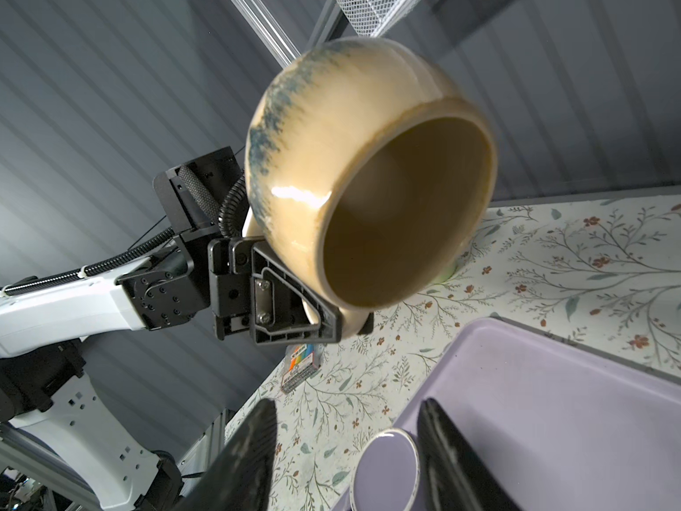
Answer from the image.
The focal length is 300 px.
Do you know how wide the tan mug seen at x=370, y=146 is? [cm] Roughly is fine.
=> Roughly 8 cm
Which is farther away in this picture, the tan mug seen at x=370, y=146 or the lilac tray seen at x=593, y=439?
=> The lilac tray
